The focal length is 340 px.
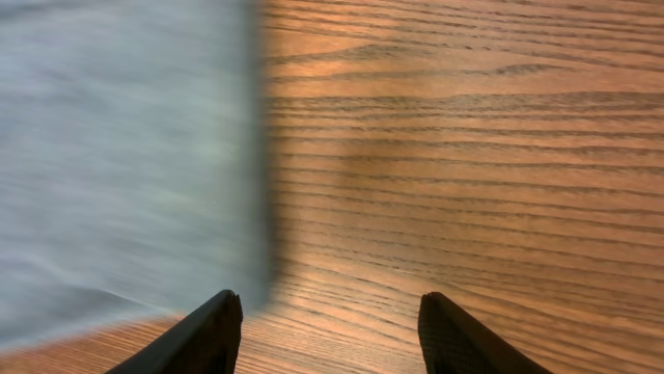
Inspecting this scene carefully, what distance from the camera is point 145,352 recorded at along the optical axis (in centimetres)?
6.0

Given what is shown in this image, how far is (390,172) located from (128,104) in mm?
162

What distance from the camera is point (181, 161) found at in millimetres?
205

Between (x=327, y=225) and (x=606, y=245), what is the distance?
0.145m

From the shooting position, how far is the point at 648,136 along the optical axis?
0.154m

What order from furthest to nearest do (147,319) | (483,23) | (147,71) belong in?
(147,319), (147,71), (483,23)

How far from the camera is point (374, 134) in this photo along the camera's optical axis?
179 millimetres

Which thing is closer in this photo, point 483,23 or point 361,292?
point 483,23

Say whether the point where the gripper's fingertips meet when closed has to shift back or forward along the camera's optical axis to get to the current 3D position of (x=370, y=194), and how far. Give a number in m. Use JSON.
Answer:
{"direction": "forward", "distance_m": 0.092}

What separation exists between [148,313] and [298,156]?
16.1 centimetres

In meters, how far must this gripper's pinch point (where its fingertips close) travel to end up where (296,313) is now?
0.130

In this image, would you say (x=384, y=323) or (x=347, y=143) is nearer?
(x=347, y=143)

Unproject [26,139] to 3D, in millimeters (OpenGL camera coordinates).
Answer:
(-202, 31, -223)

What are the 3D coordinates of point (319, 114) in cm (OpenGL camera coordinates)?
(-0.5, 3.8, -18.2)

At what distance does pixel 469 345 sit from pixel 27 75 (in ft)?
0.923

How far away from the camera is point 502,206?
0.573ft

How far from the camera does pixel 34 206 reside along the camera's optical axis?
0.235 metres

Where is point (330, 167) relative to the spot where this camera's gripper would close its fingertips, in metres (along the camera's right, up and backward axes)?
(0.001, 0.045, -0.093)

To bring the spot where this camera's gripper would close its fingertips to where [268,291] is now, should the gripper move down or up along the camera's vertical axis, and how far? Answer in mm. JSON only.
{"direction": "down", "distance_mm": 32}

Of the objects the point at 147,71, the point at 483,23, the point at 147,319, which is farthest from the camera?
the point at 147,319

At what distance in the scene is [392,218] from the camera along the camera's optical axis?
7.39 inches

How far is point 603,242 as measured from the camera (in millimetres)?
169

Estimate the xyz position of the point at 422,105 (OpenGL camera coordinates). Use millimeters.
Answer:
(48, 41, -171)

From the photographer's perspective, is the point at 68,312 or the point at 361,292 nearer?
the point at 361,292

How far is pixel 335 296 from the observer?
8.10 inches

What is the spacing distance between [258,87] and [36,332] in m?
0.270

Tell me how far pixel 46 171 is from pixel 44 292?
0.097 meters
